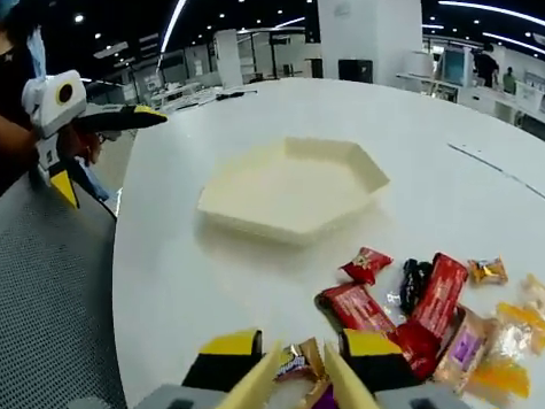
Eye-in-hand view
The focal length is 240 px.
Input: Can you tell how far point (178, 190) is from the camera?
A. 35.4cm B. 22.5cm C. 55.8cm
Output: A
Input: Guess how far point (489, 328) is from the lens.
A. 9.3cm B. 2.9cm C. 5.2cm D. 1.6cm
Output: A
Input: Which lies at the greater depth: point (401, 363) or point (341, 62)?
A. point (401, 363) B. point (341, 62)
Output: B
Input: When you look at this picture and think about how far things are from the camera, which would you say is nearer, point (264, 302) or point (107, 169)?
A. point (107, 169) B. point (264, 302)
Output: B
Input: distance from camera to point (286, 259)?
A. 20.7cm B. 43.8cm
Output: A
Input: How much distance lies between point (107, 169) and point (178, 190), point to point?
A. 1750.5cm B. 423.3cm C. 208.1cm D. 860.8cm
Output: B
